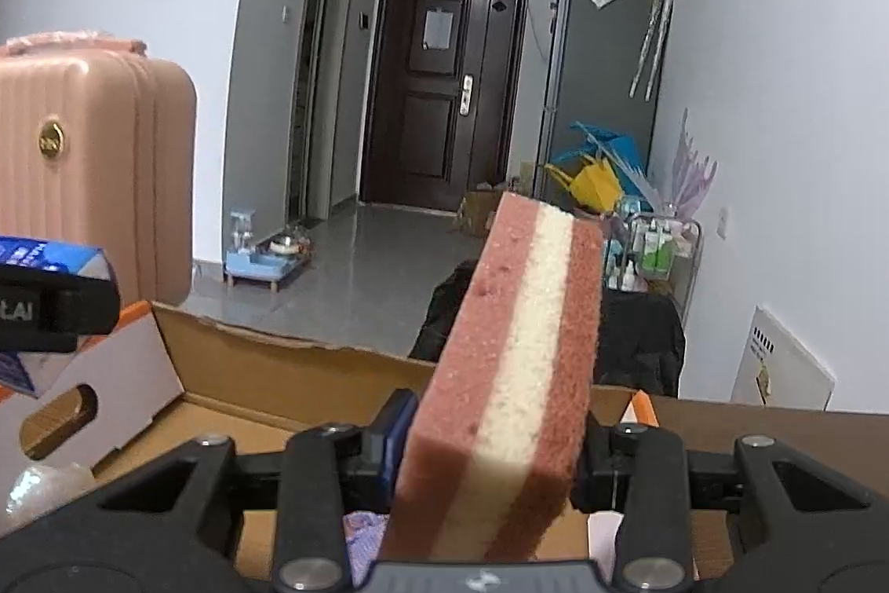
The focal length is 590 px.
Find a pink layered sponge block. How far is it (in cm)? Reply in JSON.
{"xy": [498, 422], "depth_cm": 9.6}
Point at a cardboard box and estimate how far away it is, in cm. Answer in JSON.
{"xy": [176, 376], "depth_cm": 36.3}
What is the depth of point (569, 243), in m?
0.146
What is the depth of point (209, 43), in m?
2.357
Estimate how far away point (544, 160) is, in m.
2.900
